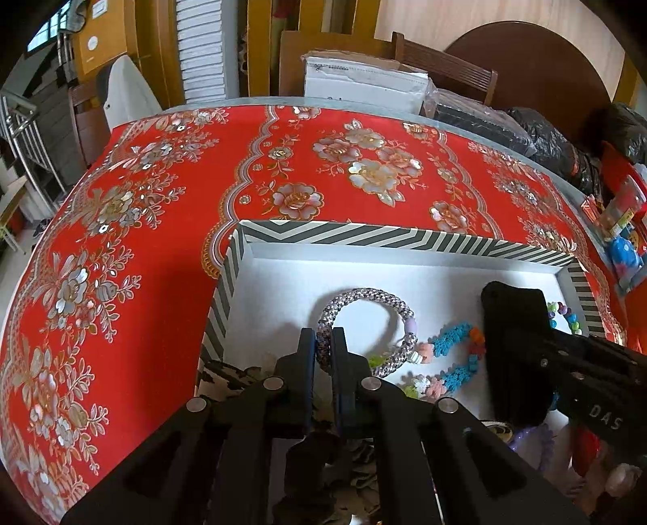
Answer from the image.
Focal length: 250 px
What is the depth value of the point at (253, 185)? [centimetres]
It's 21.4 centimetres away.
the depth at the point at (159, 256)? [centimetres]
Roughly 16.3 centimetres from the viewpoint.
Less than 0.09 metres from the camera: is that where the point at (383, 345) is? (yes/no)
No.
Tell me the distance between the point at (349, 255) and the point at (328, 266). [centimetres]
Estimated: 1.6 centimetres.
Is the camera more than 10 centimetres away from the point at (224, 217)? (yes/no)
Yes.
